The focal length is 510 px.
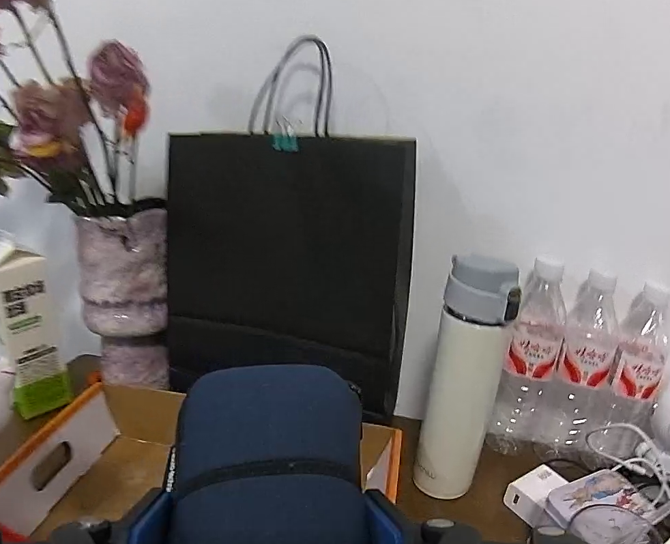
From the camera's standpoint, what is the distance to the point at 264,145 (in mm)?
484

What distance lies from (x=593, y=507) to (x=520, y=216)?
301mm

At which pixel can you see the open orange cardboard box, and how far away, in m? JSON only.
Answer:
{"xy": [47, 474], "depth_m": 0.400}

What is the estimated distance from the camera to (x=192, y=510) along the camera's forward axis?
10.5 centimetres

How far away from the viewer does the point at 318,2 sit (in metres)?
0.513

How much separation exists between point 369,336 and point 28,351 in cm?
40.0

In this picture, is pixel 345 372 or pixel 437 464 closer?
pixel 437 464

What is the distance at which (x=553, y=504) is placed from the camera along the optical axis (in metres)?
0.380

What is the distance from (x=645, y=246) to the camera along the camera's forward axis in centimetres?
48.6

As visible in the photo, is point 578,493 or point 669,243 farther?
point 669,243

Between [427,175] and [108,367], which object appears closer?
[427,175]

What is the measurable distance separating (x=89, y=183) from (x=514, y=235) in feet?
1.508

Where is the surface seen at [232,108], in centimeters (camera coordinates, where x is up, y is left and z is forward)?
(19.8, 11.5, 57.7)

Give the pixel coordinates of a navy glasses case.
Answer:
(269,467)

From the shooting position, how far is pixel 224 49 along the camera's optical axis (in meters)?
0.556

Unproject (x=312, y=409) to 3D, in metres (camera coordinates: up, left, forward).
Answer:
(-0.037, 0.006, 0.135)

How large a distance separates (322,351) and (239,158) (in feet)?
0.690

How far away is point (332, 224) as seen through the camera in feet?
1.542

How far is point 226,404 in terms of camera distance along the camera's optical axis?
0.137 metres
